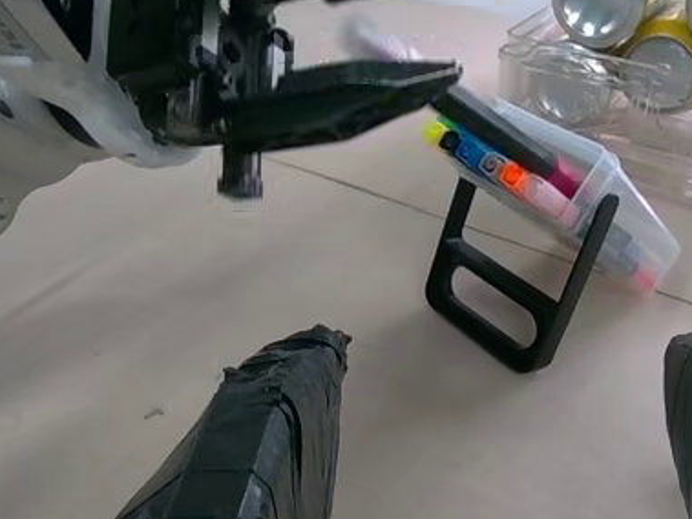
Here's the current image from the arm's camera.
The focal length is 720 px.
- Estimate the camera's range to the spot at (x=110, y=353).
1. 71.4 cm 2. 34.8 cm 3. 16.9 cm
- 2
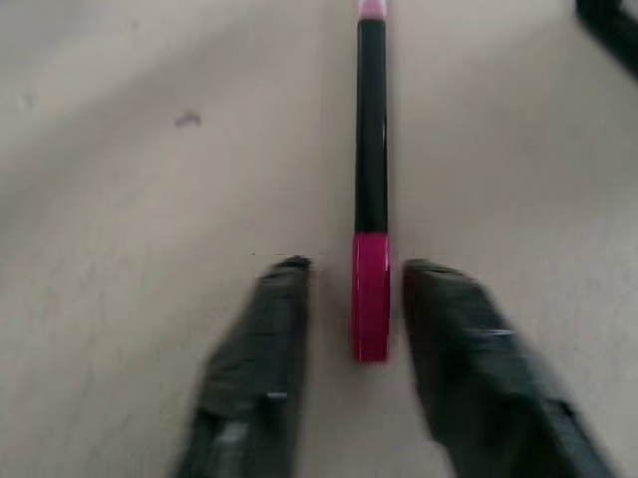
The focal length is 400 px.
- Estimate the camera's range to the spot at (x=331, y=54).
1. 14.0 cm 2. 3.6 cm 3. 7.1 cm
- 1
